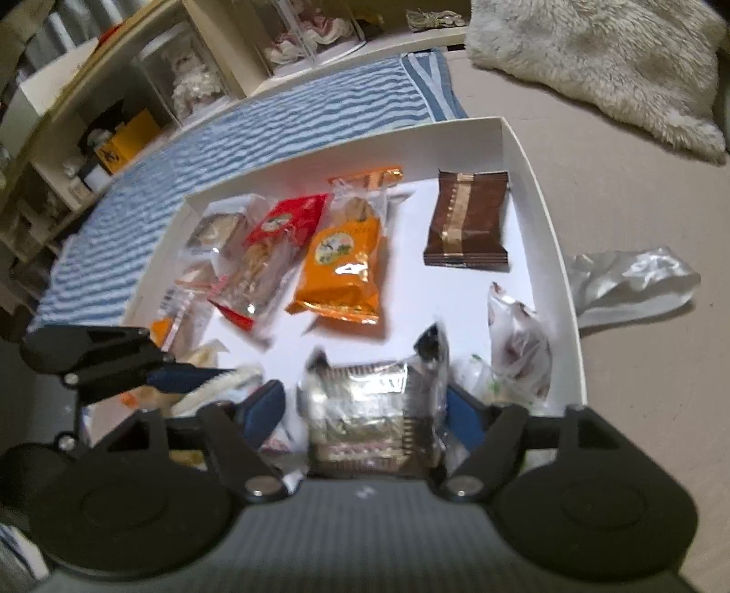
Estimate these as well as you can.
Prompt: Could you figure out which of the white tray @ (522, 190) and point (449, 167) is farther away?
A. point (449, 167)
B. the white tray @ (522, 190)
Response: A

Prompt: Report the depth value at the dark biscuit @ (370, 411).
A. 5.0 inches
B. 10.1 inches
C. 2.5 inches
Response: A

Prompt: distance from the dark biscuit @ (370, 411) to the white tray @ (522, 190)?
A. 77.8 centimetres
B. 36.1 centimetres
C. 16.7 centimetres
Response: C

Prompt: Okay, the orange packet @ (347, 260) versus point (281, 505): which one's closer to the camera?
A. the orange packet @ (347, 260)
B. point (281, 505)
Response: B

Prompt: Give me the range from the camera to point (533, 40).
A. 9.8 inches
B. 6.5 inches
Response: A

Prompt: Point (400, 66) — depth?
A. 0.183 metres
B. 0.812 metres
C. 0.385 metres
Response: C

